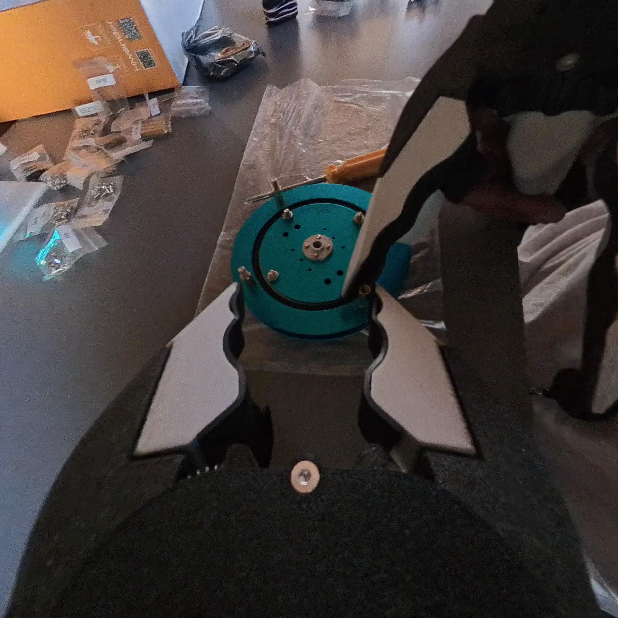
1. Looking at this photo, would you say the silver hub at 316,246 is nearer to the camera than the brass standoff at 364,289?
no
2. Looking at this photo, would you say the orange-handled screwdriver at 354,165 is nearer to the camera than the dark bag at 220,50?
yes
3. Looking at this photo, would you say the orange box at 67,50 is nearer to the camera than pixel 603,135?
no
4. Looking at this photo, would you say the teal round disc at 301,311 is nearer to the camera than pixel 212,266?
yes
